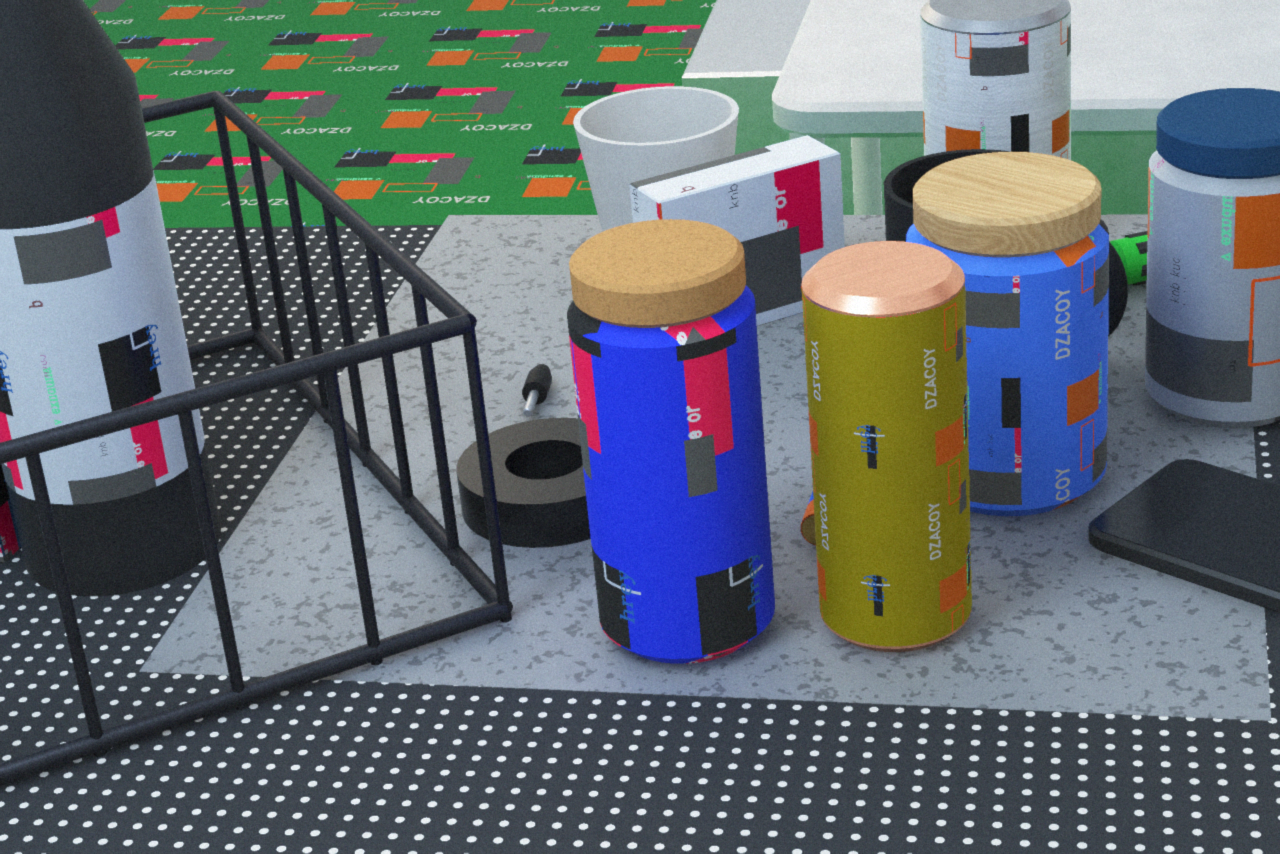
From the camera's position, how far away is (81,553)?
0.882m

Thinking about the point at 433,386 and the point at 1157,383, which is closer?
the point at 433,386

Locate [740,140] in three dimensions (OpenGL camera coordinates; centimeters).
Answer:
(11.0, 31.5, -259.9)

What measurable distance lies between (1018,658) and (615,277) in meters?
0.192

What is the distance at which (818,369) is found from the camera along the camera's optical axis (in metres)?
0.772

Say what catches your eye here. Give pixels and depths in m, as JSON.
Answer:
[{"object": "plug", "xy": [536, 387], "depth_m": 0.998}]

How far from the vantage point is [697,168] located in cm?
103.3

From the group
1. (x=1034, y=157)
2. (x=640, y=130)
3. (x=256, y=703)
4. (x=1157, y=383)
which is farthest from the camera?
(x=640, y=130)

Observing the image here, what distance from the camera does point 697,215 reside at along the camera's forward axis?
3.327ft

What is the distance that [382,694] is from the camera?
2.675ft

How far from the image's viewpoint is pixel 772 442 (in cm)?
95.4

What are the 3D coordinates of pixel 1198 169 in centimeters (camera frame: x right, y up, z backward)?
(20.9, 9.7, -88.7)

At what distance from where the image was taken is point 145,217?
847 millimetres

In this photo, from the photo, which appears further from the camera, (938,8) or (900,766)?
(938,8)

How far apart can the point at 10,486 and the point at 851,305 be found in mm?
337

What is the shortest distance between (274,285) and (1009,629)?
0.373m

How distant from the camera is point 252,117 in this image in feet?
10.974

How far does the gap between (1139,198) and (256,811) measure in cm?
194.6
